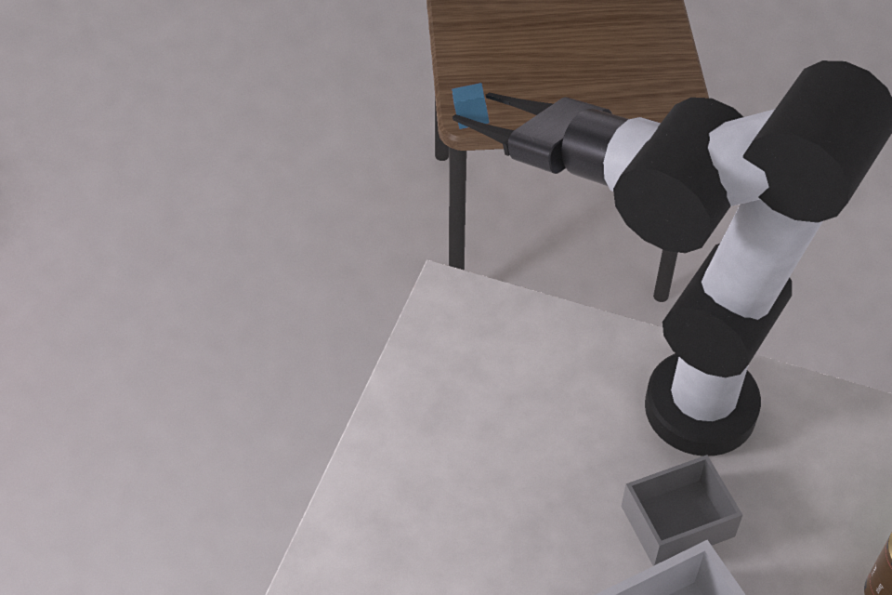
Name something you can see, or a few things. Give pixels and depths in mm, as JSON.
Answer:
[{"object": "tray", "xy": [680, 509], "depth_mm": 1538}]

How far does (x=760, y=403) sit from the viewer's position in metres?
1.589

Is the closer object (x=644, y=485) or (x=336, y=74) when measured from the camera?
(x=644, y=485)

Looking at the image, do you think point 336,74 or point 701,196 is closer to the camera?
point 701,196

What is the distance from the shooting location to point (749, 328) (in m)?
1.409

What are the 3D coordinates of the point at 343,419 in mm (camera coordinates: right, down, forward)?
(-178, 211, 2412)

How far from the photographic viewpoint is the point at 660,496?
1.547 m

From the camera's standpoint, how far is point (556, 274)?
260.7cm

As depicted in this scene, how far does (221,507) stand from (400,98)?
39.24 inches

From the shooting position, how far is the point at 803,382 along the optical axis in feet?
5.393

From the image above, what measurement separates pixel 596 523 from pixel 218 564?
90.8cm

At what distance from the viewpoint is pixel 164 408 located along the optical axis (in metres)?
2.425

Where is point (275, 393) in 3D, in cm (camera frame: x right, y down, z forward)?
(-29.9, 16.9, 244.4)

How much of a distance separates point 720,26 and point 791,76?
20.3 cm

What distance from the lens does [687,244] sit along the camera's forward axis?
4.153 ft

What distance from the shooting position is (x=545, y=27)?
7.685ft

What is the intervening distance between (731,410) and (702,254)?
1.096 metres

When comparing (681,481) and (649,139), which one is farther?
(681,481)
